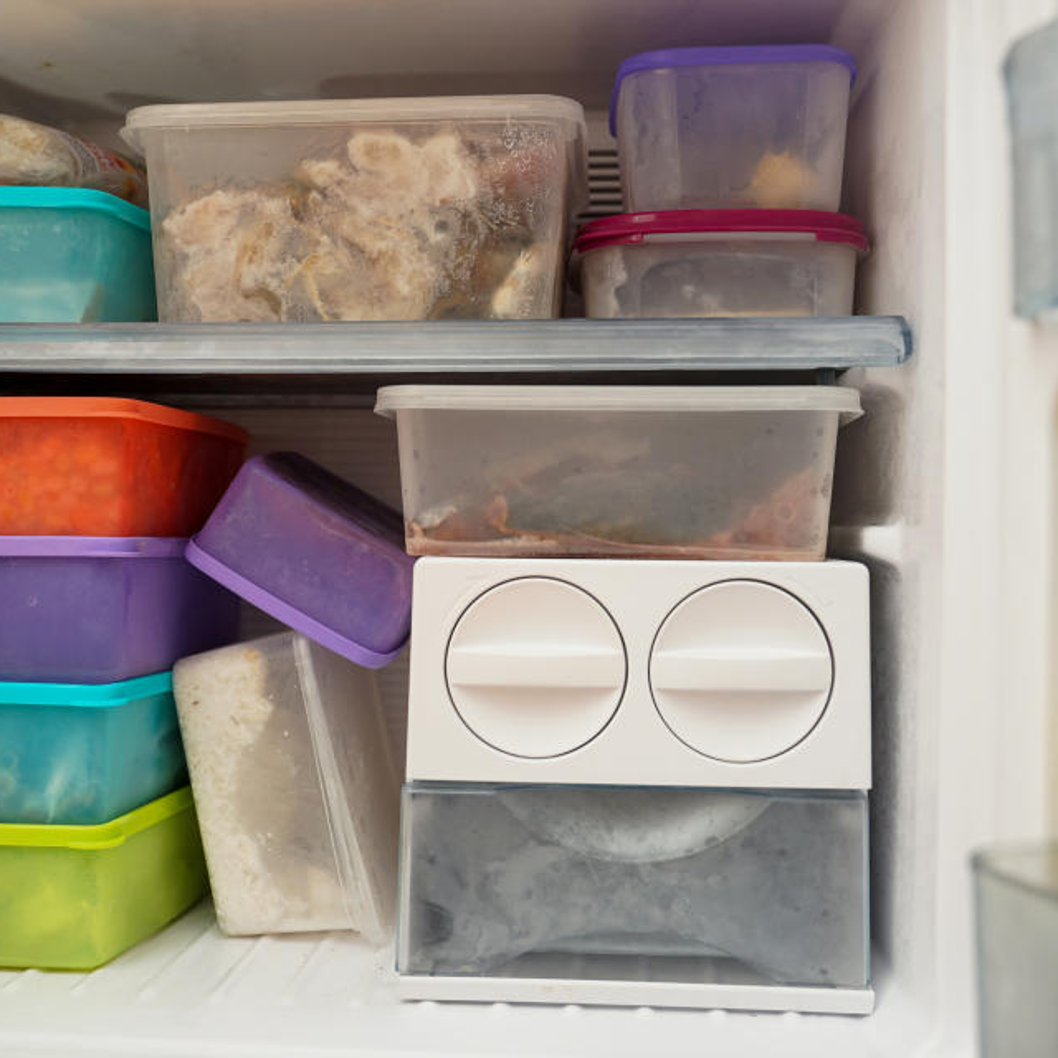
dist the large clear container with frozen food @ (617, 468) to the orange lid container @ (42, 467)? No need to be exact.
roughly 26 cm
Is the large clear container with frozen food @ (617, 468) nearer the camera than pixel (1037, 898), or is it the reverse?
It's pixel (1037, 898).
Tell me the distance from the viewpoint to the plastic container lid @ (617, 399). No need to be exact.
Depth: 68 cm.
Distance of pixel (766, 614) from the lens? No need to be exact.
Depth: 67 cm.
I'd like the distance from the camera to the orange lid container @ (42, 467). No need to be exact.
Estimated at 72 cm.
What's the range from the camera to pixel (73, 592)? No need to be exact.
The depth is 72 cm.
